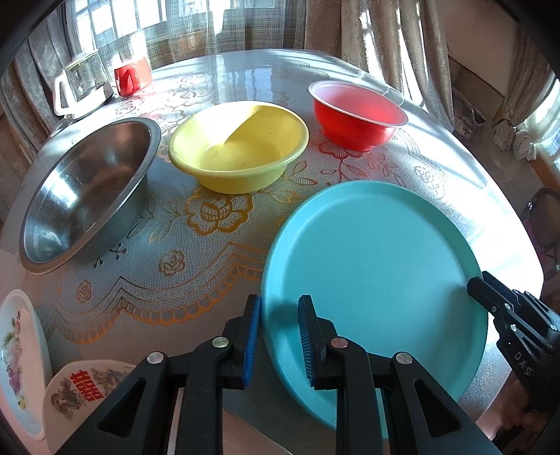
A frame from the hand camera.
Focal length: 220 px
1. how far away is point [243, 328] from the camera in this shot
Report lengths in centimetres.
8.8
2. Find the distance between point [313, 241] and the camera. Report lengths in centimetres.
15.4
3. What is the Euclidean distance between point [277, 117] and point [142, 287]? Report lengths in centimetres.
18.9
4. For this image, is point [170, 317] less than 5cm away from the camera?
no
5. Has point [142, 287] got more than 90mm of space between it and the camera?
yes
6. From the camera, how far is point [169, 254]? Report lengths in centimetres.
14.6
